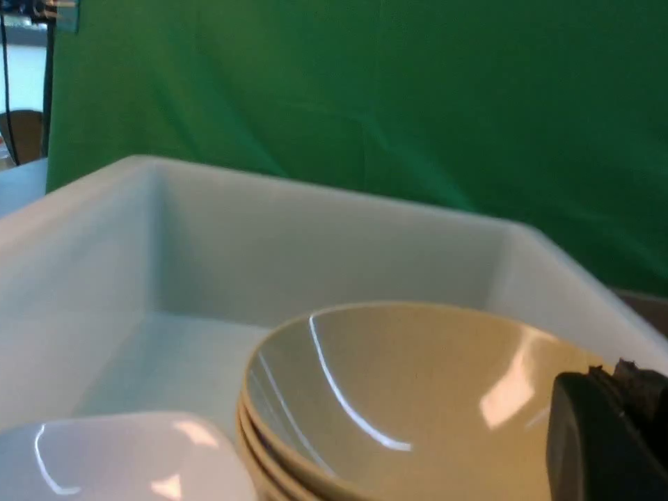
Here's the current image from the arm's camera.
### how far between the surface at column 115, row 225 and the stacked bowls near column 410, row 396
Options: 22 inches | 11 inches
11 inches

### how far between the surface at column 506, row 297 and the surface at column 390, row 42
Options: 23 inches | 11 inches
11 inches

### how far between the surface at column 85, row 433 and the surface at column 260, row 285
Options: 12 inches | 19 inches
12 inches

